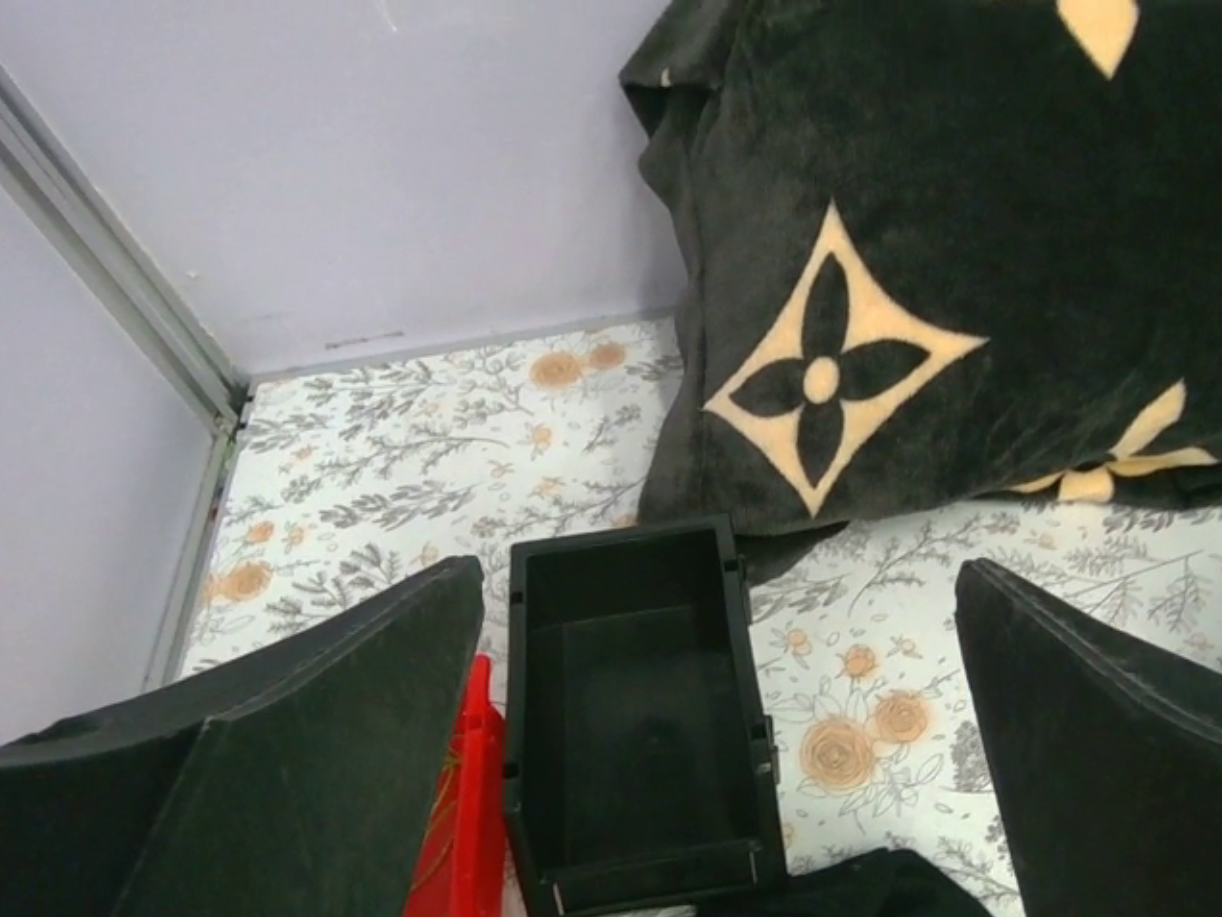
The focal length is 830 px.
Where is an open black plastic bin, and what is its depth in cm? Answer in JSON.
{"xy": [644, 731], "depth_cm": 45.2}
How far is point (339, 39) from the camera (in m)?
0.492
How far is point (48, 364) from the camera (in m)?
0.496
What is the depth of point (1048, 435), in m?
0.452
